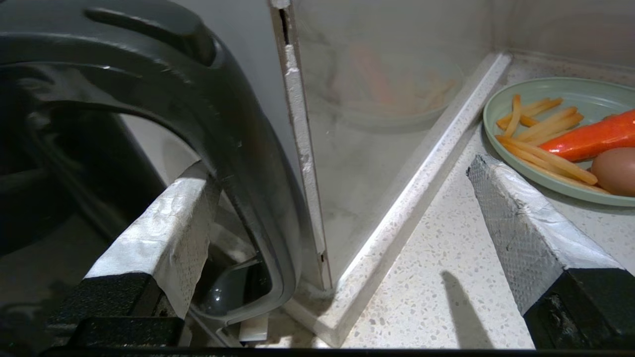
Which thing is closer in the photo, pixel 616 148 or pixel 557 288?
pixel 557 288

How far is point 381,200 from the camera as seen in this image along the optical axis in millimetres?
228

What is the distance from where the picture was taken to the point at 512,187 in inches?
4.03

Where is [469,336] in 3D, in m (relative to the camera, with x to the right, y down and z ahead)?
(0.107, 0.107, 0.226)

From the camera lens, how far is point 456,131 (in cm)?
31.8

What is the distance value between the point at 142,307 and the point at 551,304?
0.098 m

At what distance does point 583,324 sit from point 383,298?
190 millimetres

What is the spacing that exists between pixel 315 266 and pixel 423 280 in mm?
113

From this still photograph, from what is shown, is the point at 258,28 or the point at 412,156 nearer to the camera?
the point at 258,28

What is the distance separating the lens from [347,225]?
189mm

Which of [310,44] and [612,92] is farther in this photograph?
[612,92]

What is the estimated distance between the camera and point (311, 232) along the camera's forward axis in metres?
0.161

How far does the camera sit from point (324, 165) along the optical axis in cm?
14.1

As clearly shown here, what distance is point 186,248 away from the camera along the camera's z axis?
3.63 inches

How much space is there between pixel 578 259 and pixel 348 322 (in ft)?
0.550

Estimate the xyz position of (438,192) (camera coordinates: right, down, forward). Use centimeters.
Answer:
(11.9, 0.8, 31.8)

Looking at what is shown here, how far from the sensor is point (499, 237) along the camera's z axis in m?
0.104

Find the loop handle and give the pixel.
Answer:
[237,149]
